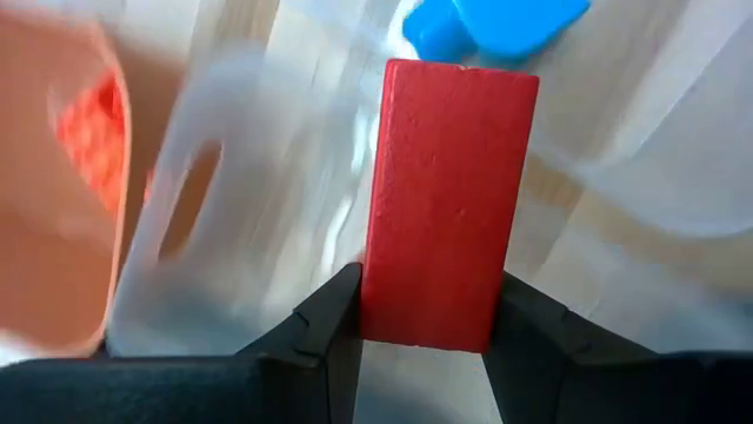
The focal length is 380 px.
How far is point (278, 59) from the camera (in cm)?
19.8
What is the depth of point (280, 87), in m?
0.20
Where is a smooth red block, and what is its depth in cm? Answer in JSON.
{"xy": [455, 107], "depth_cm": 7.6}
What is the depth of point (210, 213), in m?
0.23
